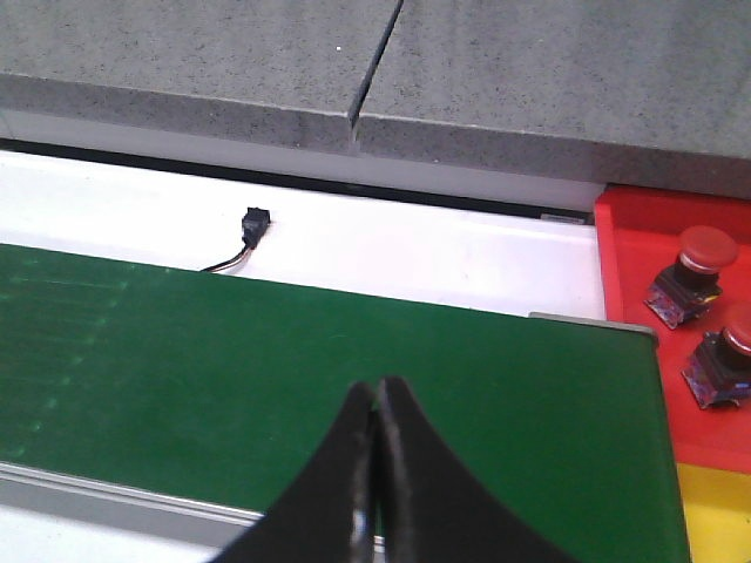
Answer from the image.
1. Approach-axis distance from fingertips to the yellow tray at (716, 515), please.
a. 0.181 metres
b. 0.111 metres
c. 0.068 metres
a
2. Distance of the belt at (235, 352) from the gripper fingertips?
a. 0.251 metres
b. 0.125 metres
a
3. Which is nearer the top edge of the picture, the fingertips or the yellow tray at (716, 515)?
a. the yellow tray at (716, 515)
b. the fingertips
b
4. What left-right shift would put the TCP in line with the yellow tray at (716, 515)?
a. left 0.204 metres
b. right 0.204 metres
b
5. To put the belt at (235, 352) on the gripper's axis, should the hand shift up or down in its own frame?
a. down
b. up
a
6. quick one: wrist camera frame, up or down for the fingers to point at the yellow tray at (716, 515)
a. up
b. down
b
